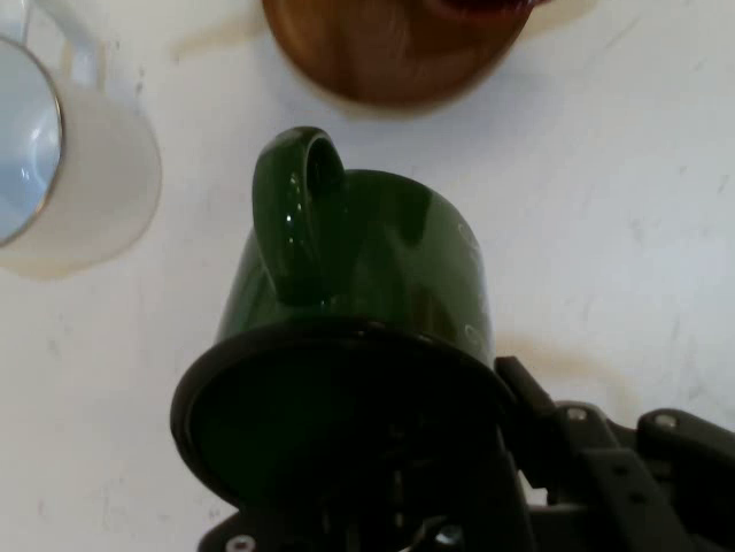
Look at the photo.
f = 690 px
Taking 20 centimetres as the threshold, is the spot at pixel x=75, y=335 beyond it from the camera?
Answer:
Yes
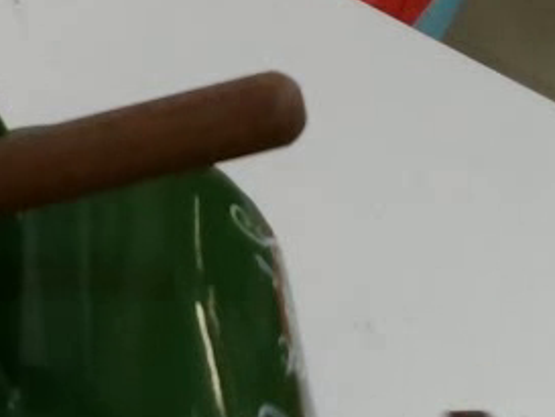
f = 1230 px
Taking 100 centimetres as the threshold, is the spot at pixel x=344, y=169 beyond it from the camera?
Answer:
No
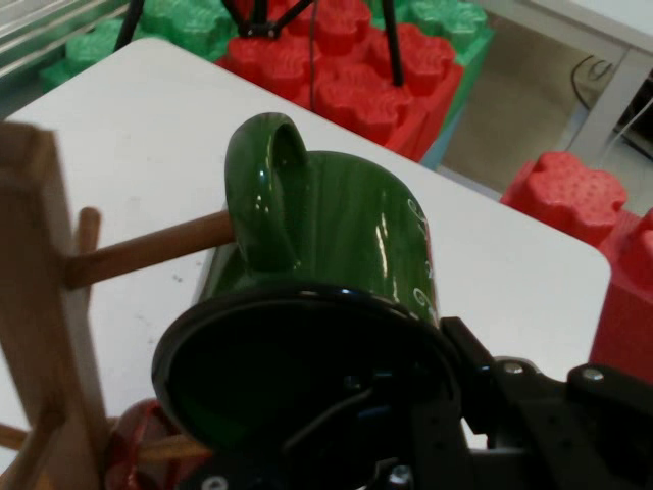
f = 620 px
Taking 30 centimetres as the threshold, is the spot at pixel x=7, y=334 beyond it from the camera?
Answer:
No
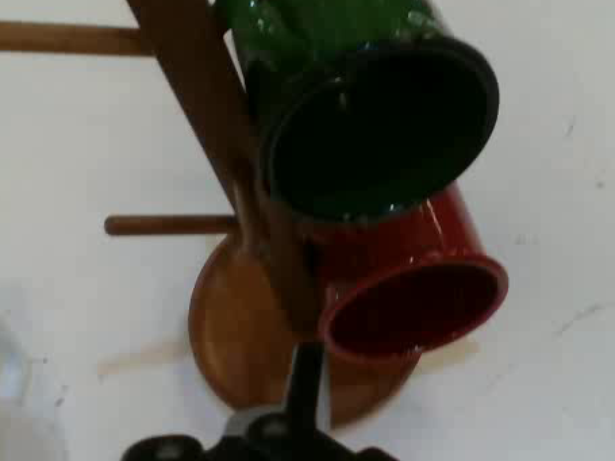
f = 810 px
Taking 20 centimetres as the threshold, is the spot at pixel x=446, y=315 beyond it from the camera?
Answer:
Yes
